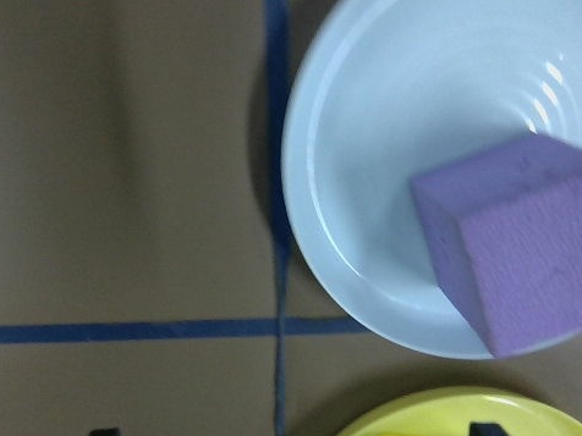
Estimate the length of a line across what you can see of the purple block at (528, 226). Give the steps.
Actual size ≈ 8.7 cm
Endpoints: (501, 144), (565, 335)
Apparent size = sqrt((565 - 501)^2 + (335 - 144)^2) = 201 px
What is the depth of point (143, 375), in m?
0.303
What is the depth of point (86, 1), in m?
0.241
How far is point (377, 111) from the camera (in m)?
0.256
